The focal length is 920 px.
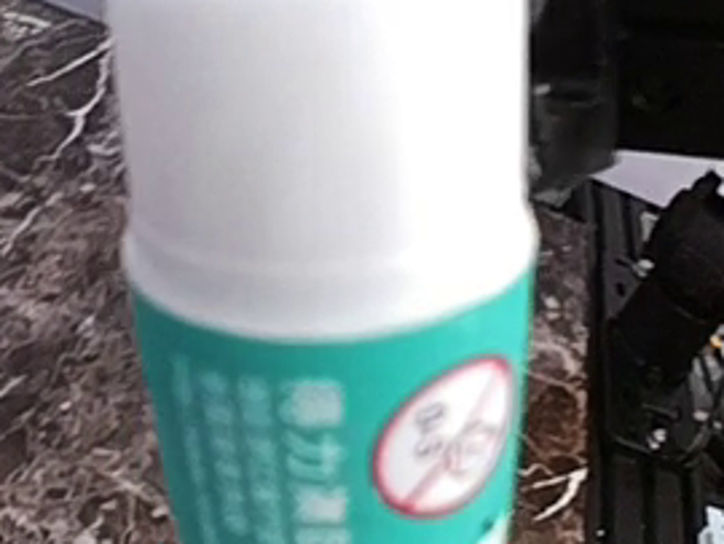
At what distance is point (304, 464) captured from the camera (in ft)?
0.161

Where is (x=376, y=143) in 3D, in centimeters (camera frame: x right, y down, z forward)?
(0.1, -0.6, 4.1)

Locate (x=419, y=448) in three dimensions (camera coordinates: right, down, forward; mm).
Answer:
(3, 10, 50)

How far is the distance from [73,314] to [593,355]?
341mm

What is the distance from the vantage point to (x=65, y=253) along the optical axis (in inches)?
20.16

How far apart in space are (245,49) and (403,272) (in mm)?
13

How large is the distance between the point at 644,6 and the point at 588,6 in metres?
0.021

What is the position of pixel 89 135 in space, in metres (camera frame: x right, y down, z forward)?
(-0.184, -0.091, 0.599)

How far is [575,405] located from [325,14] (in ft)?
1.826

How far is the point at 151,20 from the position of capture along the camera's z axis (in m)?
0.039

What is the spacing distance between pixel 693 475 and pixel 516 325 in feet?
1.831

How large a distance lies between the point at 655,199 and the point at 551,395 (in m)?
0.303

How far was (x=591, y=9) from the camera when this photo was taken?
4.87 inches

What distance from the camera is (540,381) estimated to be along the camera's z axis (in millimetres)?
574

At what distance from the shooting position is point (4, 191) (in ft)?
1.736

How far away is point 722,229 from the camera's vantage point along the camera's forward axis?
0.521 meters

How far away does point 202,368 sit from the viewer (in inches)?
1.87

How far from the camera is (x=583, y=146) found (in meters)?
0.129
